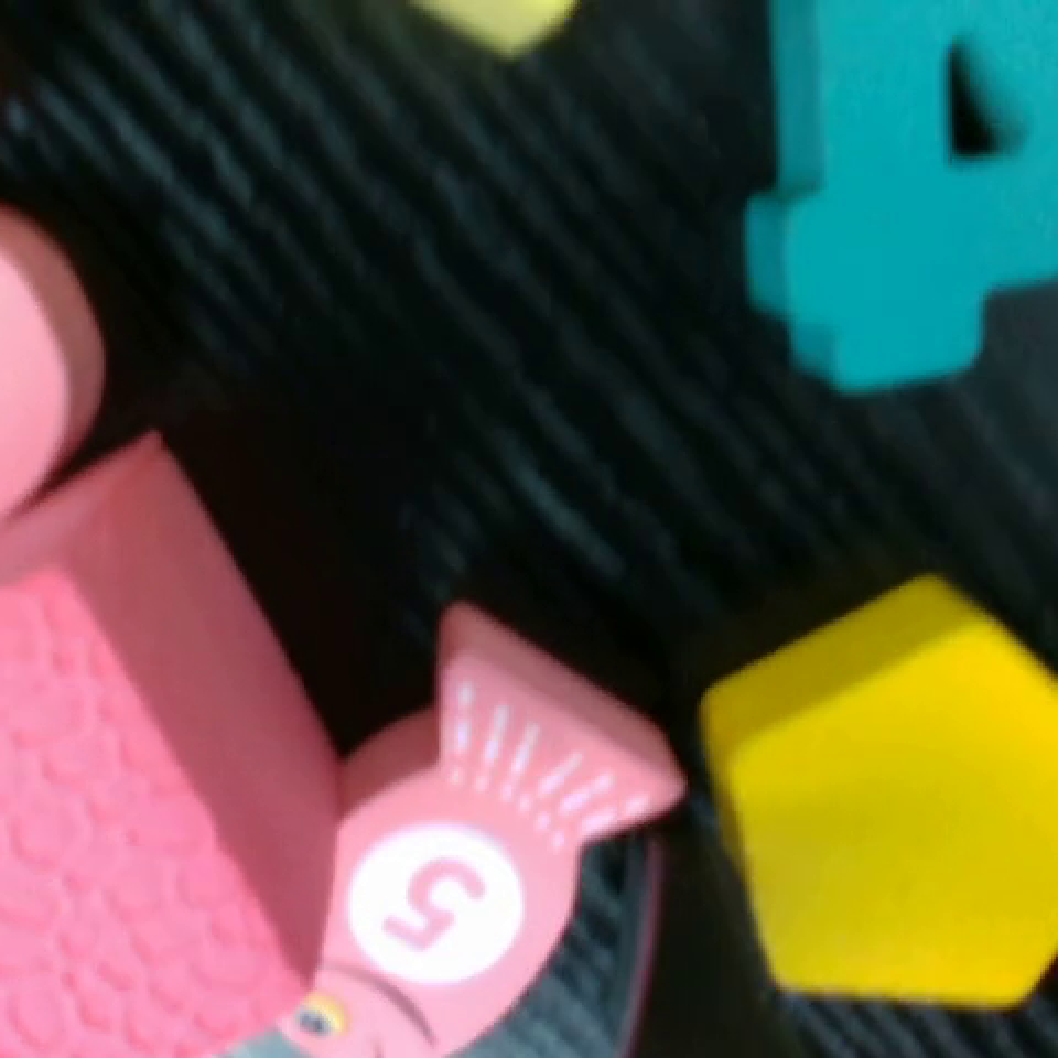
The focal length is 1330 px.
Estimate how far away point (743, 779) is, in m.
0.116
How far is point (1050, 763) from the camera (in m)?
0.115
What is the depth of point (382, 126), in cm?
11.0
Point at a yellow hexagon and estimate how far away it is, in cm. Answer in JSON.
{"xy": [907, 794], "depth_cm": 11.6}
